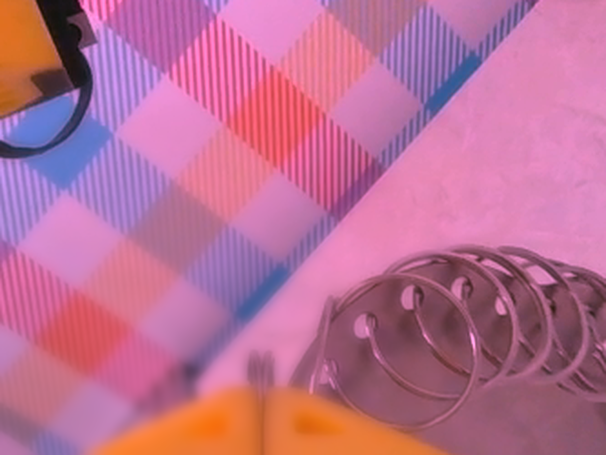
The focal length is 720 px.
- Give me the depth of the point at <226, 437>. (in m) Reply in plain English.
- Close to 0.079m.
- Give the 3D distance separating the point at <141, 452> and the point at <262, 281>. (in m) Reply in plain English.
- 0.825m or so.
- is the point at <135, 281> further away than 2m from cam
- no
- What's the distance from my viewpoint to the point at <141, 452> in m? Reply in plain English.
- Somewhere near 0.075m.
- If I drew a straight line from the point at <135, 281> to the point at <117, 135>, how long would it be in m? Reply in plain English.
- Estimated: 0.181m.
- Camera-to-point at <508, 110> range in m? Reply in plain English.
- Estimated at 0.712m.
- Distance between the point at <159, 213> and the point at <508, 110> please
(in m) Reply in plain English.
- Looks like 0.399m.
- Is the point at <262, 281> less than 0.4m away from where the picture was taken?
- no
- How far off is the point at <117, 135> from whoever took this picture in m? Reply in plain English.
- 0.777m, roughly.
